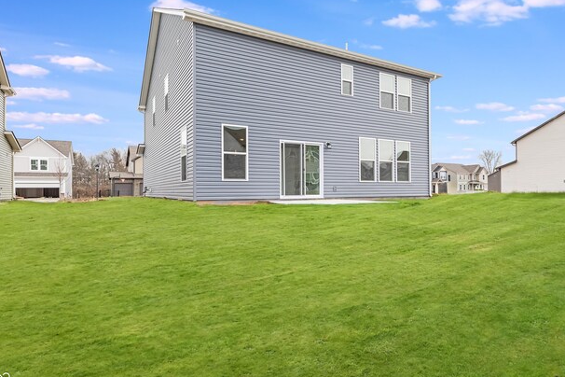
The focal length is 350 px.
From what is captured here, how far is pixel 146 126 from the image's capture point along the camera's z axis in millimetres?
20635

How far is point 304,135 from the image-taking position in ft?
43.6

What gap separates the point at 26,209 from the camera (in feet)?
34.1

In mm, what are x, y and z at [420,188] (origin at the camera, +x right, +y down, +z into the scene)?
(6503, 22, 16733)

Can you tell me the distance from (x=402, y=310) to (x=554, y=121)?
1177 inches

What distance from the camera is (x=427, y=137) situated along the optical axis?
16921mm

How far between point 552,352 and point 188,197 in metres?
10.1

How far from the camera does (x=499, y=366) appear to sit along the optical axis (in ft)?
9.37

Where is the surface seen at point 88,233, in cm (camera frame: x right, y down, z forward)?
(-380, 88, 692)

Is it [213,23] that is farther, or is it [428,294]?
[213,23]

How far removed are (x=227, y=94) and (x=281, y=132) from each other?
2286mm

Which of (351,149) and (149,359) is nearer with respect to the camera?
(149,359)

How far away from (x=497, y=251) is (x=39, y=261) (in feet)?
22.8

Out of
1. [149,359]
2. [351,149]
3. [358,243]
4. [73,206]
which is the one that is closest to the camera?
[149,359]

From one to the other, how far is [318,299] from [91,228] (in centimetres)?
560

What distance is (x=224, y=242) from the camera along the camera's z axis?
6.28 m

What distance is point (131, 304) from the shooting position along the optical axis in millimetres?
3898

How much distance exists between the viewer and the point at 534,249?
18.1ft

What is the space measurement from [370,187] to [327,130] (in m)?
3.17

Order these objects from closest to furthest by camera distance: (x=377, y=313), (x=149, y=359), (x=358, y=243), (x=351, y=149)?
(x=149, y=359), (x=377, y=313), (x=358, y=243), (x=351, y=149)

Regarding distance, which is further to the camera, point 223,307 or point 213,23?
point 213,23

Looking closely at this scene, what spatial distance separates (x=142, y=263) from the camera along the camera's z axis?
5.20 metres

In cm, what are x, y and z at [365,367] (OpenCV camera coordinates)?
(66, 142, 281)
